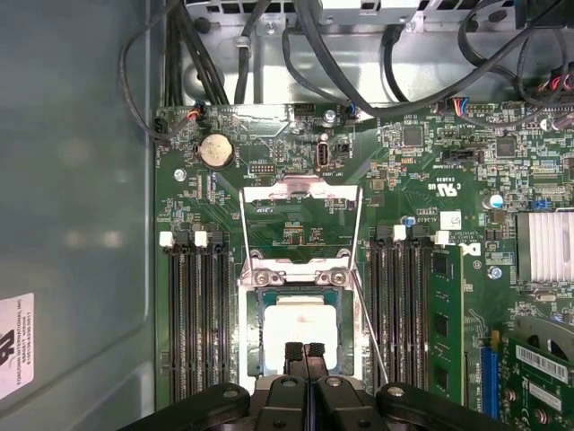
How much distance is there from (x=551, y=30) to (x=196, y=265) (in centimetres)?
27.6

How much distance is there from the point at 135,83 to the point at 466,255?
0.223 metres

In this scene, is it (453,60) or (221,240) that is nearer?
(221,240)

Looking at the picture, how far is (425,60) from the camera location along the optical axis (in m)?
0.237

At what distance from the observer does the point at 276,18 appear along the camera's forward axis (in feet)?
0.770

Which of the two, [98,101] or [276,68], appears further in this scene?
[276,68]

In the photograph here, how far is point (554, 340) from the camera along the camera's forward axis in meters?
0.167

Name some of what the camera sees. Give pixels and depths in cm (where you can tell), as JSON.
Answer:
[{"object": "green motherboard", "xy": [421, 179], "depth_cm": 22.1}, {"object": "square silvery metal cpu cover", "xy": [300, 192], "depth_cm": 22.0}, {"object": "thin steel wire lever", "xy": [369, 328]}, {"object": "small flat square cpu", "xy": [300, 328], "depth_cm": 21.1}]

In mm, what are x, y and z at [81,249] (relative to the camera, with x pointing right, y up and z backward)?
(-86, -12, -149)

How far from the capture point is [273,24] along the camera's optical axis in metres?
0.236

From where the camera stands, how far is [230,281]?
22.0 cm

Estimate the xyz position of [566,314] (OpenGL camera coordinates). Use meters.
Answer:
(0.174, -0.059, -0.217)

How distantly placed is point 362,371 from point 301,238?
0.089 m

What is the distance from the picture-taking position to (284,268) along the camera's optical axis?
21.5 centimetres

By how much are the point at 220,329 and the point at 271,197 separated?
0.087 m

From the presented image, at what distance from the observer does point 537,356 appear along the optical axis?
6.83 inches

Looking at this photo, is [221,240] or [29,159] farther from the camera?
[221,240]

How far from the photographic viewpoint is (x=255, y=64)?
0.240 metres
